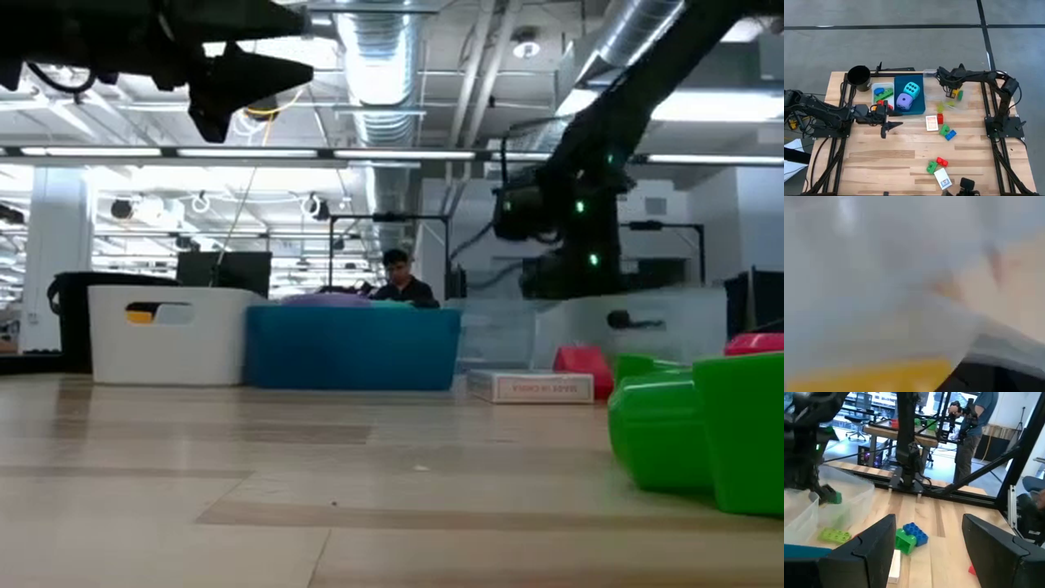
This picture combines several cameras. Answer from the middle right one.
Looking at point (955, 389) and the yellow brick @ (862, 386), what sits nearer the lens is point (955, 389).
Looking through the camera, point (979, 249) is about 13 centimetres away.
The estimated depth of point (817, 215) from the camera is 10 centimetres.
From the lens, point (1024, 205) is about 13 centimetres away.
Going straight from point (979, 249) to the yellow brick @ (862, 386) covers 8 centimetres.
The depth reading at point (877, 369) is 13 centimetres.
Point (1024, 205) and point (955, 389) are 10 centimetres apart.
